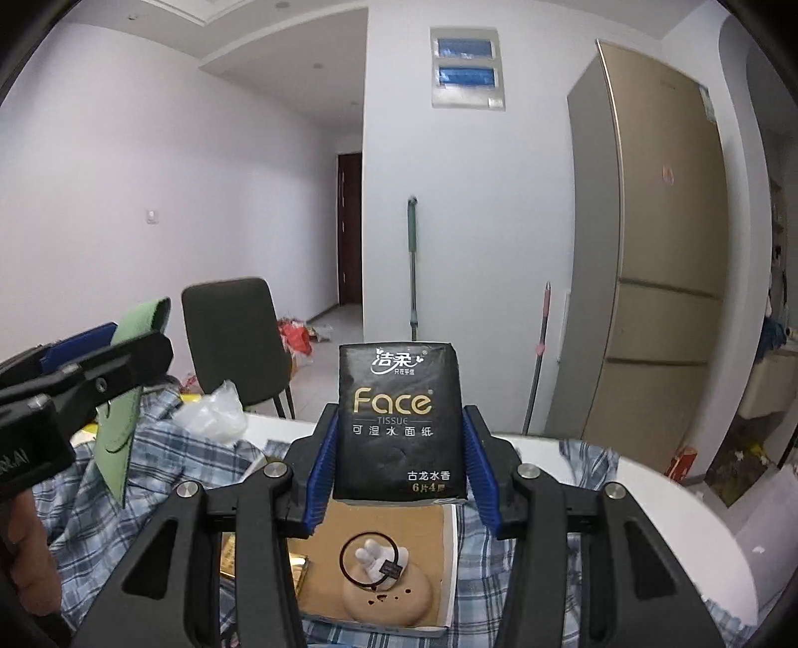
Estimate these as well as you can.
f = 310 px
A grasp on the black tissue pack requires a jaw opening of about 1.8 in.
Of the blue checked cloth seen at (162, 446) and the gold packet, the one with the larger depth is the blue checked cloth.
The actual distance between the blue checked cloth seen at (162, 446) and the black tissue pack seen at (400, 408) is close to 15.6 in.
